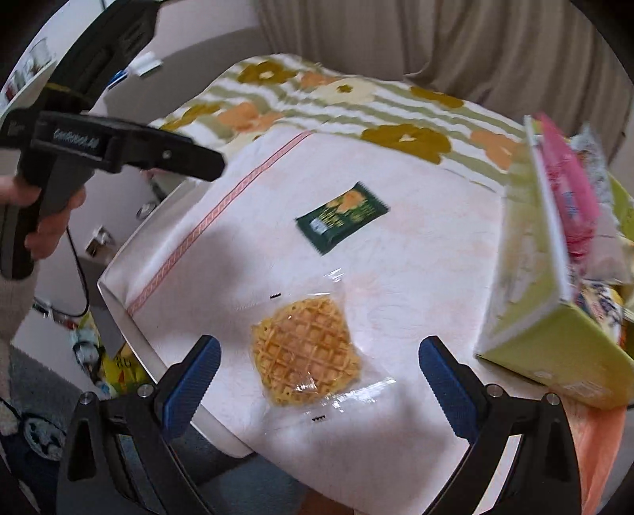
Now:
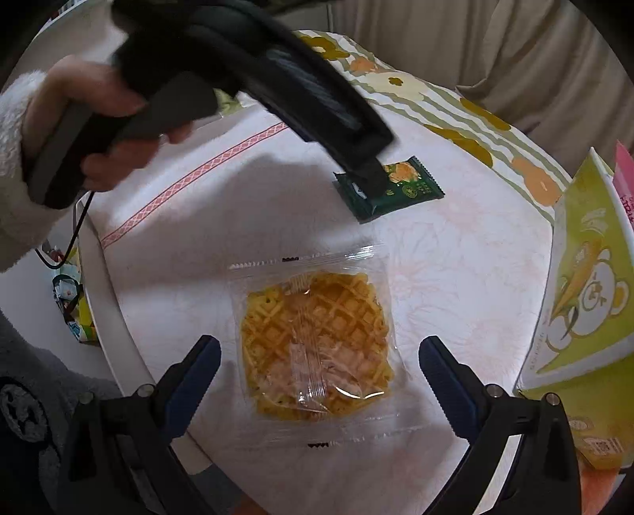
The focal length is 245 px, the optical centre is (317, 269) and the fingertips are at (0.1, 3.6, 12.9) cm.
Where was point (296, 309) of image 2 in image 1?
[284, 330]
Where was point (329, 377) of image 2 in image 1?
[313, 370]
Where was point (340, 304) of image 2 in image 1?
[312, 320]
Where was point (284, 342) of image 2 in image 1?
[281, 354]
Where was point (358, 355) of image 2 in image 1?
[330, 352]
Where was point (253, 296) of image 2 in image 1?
[255, 327]
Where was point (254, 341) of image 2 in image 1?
[262, 357]
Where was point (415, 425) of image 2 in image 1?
[385, 393]
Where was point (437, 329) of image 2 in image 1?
[393, 321]
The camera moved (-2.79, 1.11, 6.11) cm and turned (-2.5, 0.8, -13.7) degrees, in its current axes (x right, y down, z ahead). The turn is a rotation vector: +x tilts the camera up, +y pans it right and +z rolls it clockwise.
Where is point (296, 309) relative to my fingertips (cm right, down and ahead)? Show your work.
In image 1: (284, 330)
Lens distortion: too large to triangulate
Depth by eye ≈ 13.7 cm
Right of the camera = (x - centre x) * depth / focal length = (296 - 317) * 13.7 / 245 = -1.2 cm
Down from the camera = (y - centre y) * depth / focal length = (309 - 269) * 13.7 / 245 = 2.2 cm
From the fingertips = (right, down, depth) - fingertips = (-1.2, 2.2, 13.7) - (0.1, 3.6, 12.9) = (-1.3, -1.4, 0.8) cm
If I closed now, would that point be between the fingertips? maybe
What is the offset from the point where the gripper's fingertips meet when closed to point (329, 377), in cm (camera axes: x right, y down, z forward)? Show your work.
In image 1: (313, 370)
Lens distortion: small
With the camera's turn undone = (313, 370) rotated by (2.5, -0.8, 13.7) degrees = (288, 354)
Parallax in x = 288 - 329 = -41 px
Pixels from centre = 288 - 317 = -29 px
Depth = (focal length * move right - pixels from centre * move ahead) / parallax = (245 * (-2.79) - (-29) * 6.11) / (-41) = (-683.55 - (-177.19)) / (-41) = -506.36 / (-41) = 12.4 cm
Right of the camera ≈ 0.7 cm
Down from the camera ≈ 5.9 cm
From the fingertips = (right, down, depth) - fingertips = (0.7, 5.9, 12.4) - (0.1, 3.6, 12.9) = (0.6, 2.3, -0.5) cm
If I closed now, would that point be between the fingertips? no
